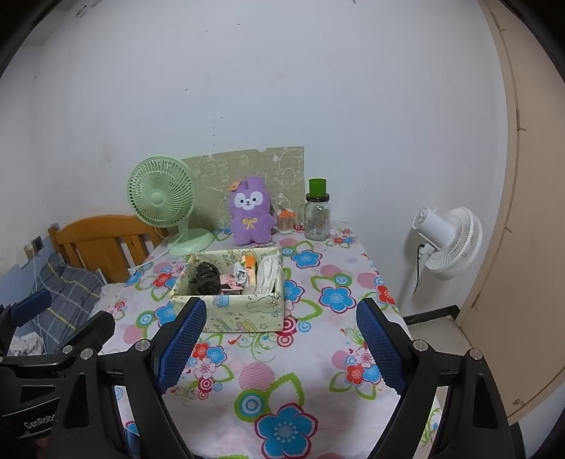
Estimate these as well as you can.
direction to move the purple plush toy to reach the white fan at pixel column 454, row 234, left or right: right
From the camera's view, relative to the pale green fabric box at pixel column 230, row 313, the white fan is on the right.
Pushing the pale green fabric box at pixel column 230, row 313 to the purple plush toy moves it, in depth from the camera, farther
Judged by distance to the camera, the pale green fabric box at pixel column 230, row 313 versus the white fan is closer.
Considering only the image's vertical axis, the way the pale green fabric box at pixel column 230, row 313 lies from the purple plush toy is down.
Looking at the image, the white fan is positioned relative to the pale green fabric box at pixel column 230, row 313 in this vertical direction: up.
